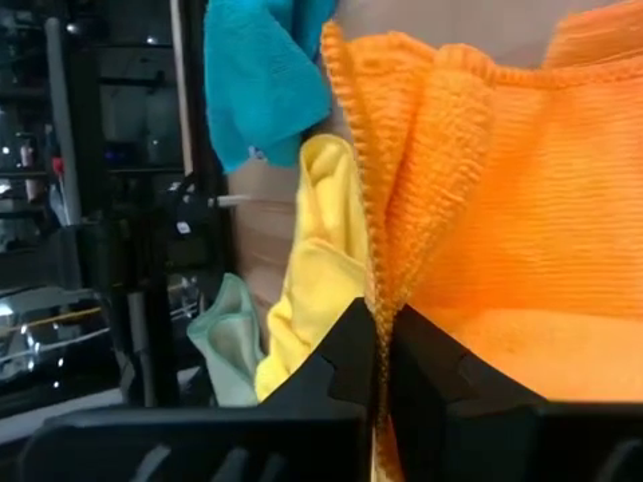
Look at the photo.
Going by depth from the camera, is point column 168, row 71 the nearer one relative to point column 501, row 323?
no
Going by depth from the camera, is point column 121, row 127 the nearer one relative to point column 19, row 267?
no
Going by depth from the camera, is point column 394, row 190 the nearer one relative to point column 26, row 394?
yes
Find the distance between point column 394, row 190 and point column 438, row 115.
23 mm
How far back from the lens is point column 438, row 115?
107 mm
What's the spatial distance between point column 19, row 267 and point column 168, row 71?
3372 mm
